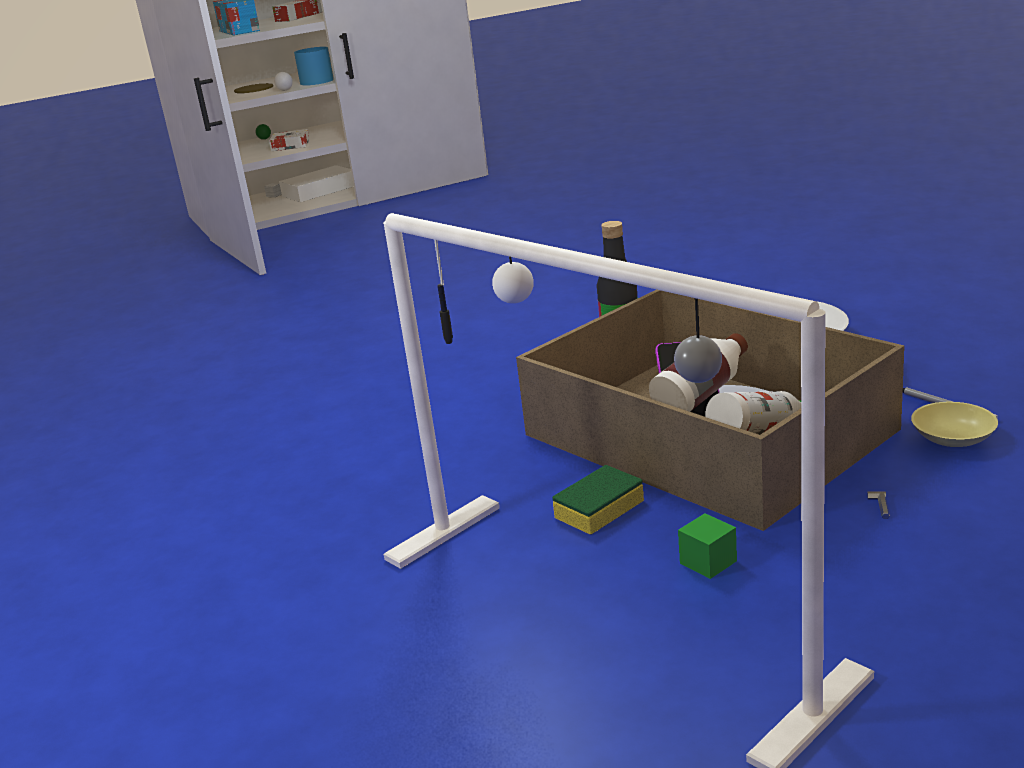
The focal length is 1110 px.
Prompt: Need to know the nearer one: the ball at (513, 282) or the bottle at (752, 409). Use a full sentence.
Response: When the ball at (513, 282) and the bottle at (752, 409) are compared by distance to the camera, the closer is the ball.

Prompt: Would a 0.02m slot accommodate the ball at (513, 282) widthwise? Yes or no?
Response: no

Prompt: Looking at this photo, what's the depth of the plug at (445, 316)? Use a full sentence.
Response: Measured from the camera, the plug at (445, 316) is 1.16m away.

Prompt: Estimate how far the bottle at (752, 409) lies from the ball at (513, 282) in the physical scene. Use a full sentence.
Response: The Euclidean distance from the ball at (513, 282) to the bottle at (752, 409) measures 0.42m.

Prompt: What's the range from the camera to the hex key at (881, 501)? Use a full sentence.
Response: The hex key at (881, 501) appears at a camera distance of 1.28m.

